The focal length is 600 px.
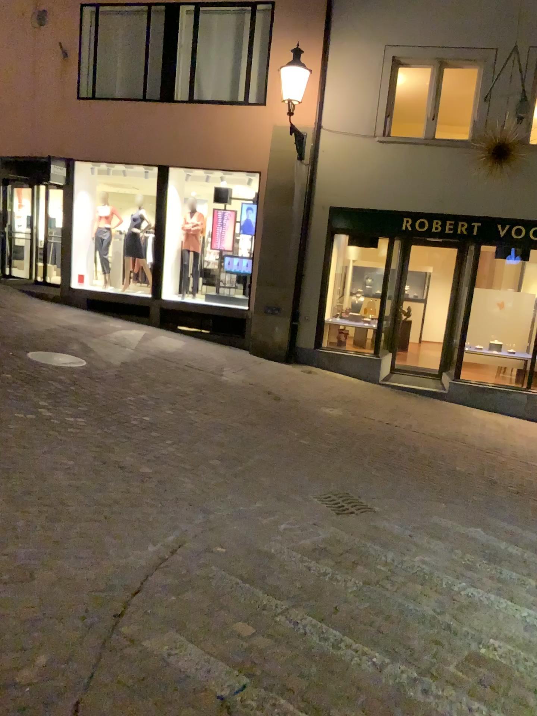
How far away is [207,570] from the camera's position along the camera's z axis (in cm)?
309

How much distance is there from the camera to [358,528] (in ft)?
13.9

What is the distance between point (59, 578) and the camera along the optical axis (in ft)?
8.93

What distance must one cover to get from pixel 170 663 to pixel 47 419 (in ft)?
10.5

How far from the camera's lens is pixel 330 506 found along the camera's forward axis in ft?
15.2

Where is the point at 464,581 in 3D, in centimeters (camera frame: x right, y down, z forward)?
(118, 139, 358)

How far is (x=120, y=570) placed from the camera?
292 cm

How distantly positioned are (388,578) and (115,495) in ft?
5.89

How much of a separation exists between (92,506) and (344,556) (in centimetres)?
157

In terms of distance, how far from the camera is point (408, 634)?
276 centimetres

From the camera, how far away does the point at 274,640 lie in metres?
2.49

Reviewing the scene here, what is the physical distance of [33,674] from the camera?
2.06m

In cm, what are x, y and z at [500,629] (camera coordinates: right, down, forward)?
(118, 141, 301)

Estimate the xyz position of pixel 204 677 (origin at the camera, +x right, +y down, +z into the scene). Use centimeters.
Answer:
(-23, 117, 213)

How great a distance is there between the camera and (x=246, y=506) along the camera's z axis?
14.0ft
